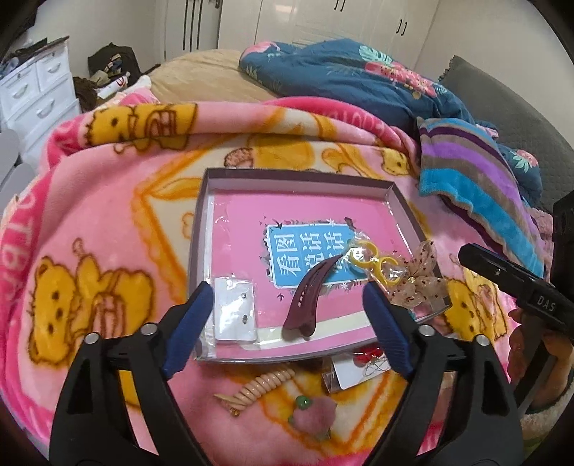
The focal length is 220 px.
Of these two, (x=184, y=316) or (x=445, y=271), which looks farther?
(x=445, y=271)

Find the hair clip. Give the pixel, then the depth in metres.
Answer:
[309,297], 0.212 metres

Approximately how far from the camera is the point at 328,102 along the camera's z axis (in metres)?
0.435

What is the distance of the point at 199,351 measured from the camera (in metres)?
0.151

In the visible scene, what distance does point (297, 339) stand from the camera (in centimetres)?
20.4

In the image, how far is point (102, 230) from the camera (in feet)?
0.709

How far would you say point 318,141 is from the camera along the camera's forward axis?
419 mm

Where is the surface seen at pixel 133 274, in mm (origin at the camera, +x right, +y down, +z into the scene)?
(-172, 51, 202)

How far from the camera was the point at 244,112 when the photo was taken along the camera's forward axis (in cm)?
34.3

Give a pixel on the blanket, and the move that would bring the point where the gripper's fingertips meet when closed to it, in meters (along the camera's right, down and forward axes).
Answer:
(108,222), offset (-0.239, -0.043, 0.094)

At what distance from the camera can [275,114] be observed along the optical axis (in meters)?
0.362

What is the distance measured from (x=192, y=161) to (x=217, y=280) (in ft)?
0.698

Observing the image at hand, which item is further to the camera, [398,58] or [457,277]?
[398,58]

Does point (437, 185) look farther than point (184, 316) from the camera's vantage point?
Yes

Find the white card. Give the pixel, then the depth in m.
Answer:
(235, 310), 0.200 m

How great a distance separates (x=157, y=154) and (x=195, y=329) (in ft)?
1.128

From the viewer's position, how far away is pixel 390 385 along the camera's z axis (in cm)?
18.1

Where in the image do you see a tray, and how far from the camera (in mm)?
(301, 179), 314 mm

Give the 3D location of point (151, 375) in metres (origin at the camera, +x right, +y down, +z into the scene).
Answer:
(-0.041, 0.045, 0.047)

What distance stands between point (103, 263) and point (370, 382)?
335 millimetres

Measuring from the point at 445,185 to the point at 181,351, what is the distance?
15.66 inches
